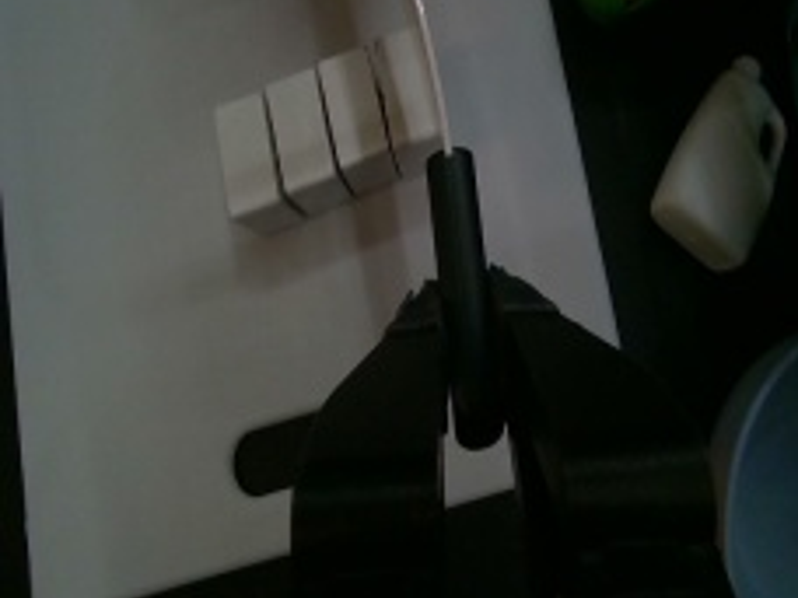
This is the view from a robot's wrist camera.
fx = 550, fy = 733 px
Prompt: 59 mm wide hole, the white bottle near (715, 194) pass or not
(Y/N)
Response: Y

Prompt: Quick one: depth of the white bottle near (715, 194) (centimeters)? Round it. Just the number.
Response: 23

